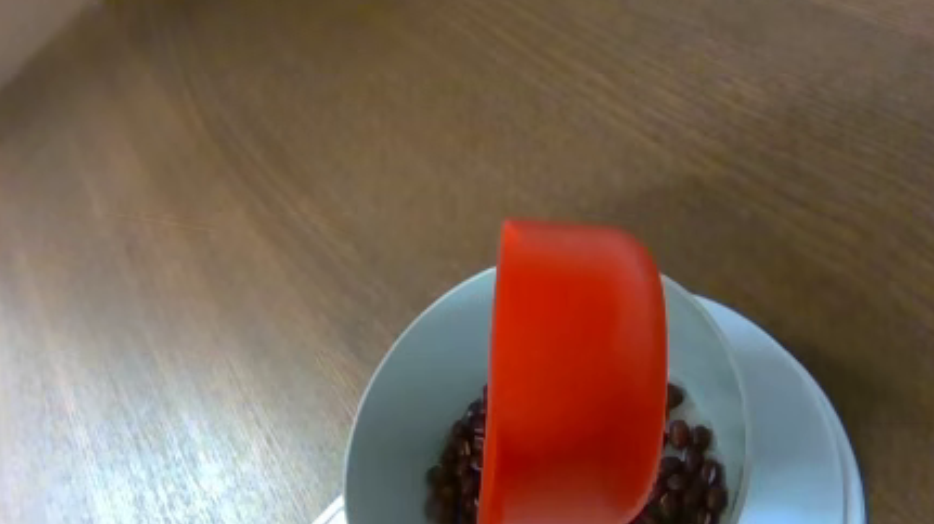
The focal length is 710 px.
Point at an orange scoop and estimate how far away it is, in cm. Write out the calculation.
Location: (575, 390)
Edge pixels: (489, 390), (664, 403)
Apparent size = √((664 - 489)² + (403 - 390)²) = 175 px
Real size ≈ 2.5 cm
Distance from the camera = focal length · real size / apparent size = 710 · 2.5 / 175 = 10.1 cm
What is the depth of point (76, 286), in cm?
50.9
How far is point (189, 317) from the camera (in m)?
0.431
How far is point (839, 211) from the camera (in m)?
0.276
